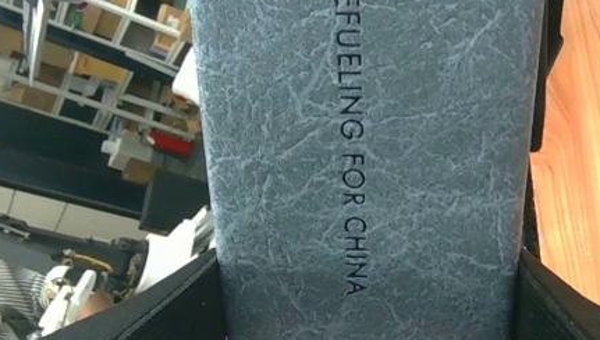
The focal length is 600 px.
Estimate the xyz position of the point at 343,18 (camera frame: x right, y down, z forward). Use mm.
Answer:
(8, -27, 106)

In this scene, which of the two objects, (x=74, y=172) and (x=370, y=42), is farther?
(x=74, y=172)

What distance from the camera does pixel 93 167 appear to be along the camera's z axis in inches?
196.57

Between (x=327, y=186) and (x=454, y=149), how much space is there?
26 mm

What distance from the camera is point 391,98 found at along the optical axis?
0.11m

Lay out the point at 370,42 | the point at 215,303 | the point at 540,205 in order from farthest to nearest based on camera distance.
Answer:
the point at 540,205, the point at 215,303, the point at 370,42

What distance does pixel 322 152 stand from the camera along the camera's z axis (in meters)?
0.12

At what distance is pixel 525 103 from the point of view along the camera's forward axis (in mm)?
107

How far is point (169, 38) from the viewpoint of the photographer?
4.56m

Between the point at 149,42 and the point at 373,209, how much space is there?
4660 mm

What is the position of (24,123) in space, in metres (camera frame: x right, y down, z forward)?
(-2.016, -0.343, 4.820)

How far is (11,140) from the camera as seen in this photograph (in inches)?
188.73

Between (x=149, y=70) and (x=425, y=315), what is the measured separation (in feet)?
14.76

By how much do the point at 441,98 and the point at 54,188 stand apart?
4880mm

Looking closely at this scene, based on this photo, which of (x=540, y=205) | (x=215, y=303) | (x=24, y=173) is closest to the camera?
(x=215, y=303)

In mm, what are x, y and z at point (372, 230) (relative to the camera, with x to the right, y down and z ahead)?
(15, 13, 123)

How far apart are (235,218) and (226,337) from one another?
1.14 inches

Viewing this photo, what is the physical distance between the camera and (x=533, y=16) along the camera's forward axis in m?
0.10

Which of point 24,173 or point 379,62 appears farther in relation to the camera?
point 24,173

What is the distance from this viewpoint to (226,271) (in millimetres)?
131

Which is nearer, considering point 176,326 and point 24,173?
point 176,326

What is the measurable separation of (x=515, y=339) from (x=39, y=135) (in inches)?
202.14

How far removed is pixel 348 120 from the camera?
0.376 ft
